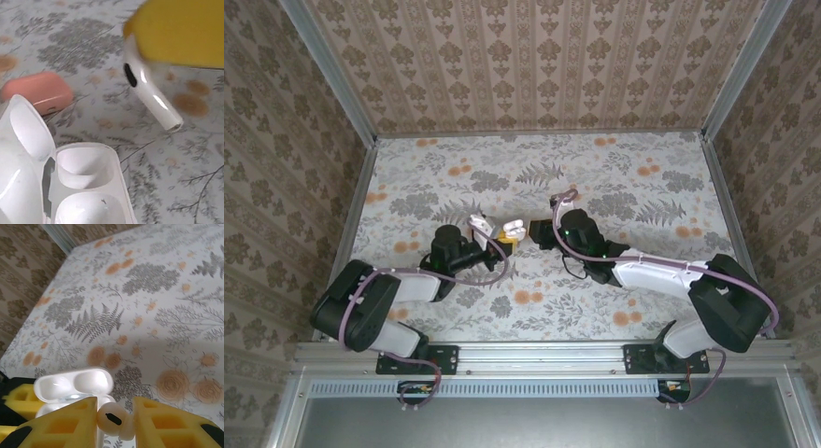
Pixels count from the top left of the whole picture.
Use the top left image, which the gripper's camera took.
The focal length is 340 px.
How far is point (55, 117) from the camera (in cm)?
30.3
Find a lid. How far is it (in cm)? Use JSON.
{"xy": [8, 180], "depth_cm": 6.7}
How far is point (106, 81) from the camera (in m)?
0.363
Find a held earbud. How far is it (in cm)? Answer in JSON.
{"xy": [148, 81], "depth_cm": 10.0}
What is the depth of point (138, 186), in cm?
26.0
